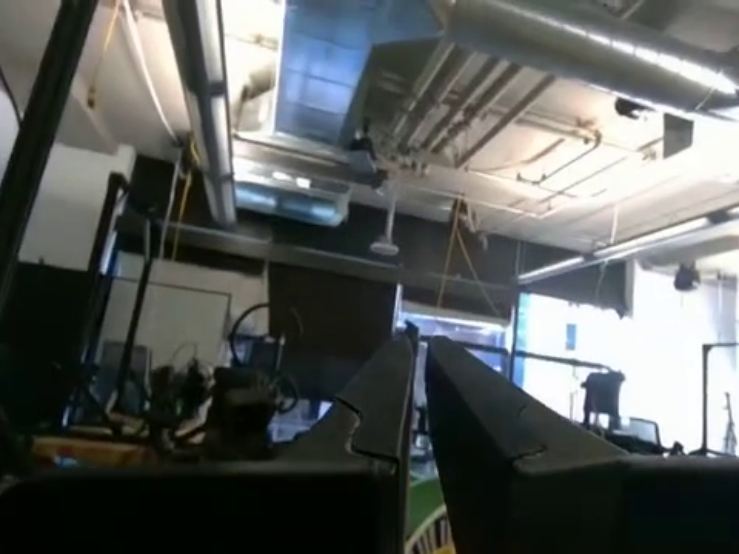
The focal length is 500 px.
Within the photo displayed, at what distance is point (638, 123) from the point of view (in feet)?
10.650

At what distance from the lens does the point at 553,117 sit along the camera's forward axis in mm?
3373

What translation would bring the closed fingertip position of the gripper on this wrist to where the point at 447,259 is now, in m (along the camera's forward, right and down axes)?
(4.797, 0.751, -0.194)

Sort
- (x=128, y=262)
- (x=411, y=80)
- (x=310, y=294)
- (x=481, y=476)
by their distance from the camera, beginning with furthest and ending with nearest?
(x=310, y=294), (x=128, y=262), (x=411, y=80), (x=481, y=476)

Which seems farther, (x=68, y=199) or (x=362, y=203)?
(x=362, y=203)

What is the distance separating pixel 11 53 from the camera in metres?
3.321

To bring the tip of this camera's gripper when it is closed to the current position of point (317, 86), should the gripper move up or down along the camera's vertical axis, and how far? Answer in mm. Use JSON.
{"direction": "up", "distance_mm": 1257}

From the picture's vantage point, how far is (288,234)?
16.045 ft

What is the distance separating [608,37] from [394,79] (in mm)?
1483

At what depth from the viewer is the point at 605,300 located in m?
4.736

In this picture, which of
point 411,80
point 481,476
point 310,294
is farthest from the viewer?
point 310,294

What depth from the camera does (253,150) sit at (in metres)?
4.052

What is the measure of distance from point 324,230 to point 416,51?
7.368 feet

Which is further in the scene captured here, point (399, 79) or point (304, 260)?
point (304, 260)

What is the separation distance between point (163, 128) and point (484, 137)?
2637 millimetres

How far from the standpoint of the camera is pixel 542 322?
4.675 meters

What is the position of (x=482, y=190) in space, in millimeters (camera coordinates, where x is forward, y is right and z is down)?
(4355, 991, -763)

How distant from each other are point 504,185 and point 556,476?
14.453 ft

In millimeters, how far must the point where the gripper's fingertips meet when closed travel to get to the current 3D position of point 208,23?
3062

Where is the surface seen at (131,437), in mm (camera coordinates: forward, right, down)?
(1947, -914, 618)

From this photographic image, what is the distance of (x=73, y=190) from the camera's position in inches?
163.58

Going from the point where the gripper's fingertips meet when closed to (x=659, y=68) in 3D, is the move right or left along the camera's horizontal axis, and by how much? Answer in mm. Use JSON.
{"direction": "right", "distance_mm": 1299}

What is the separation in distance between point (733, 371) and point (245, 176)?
4.212 m

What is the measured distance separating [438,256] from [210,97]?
2581 mm

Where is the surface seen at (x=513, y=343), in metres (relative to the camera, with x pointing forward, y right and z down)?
(4.643, 1.344, 0.622)

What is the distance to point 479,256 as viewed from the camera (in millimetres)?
4940

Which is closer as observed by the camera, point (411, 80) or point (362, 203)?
point (411, 80)
